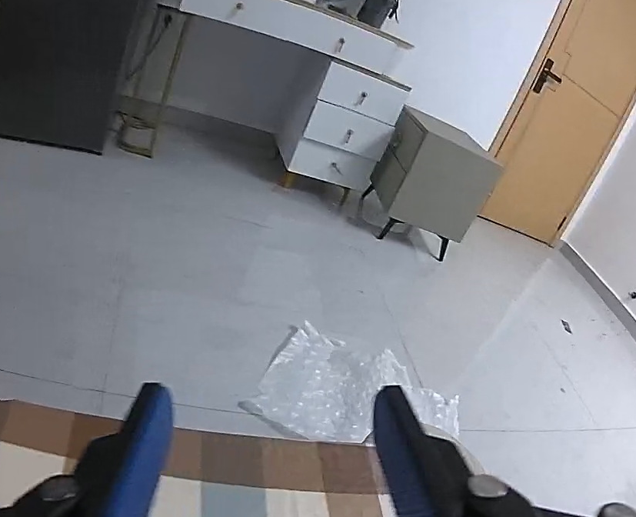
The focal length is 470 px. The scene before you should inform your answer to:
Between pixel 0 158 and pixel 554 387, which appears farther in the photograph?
pixel 554 387

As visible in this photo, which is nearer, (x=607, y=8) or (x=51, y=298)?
(x=51, y=298)

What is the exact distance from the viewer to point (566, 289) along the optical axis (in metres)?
2.45

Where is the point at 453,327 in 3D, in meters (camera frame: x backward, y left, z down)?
(-1.554, -0.461, 0.228)

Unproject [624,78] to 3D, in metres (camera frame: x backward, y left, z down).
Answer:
(-2.400, -1.966, -1.147)

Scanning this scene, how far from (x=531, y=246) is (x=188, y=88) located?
2.20 meters

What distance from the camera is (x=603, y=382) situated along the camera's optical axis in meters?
1.71

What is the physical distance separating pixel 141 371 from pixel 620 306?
2764 millimetres

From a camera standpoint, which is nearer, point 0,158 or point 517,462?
point 517,462

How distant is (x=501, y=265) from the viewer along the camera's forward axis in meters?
2.28

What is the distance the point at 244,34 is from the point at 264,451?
1.90m

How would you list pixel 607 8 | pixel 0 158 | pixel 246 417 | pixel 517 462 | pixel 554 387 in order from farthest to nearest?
pixel 607 8, pixel 554 387, pixel 0 158, pixel 517 462, pixel 246 417

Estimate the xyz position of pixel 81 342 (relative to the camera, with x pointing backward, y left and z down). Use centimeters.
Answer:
(-88.0, 48.5, 17.1)

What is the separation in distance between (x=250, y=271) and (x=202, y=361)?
41.0 centimetres

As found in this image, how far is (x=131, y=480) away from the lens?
0.265ft

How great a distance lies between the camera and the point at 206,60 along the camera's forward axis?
76.56 inches

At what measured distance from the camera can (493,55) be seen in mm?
2173

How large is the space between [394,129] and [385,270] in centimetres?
61.6

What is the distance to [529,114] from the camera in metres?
2.43

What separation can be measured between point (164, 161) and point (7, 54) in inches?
28.46

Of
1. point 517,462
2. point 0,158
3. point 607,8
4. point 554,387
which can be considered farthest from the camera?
point 607,8

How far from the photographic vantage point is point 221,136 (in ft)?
6.91

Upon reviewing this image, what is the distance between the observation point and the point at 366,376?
3.632ft
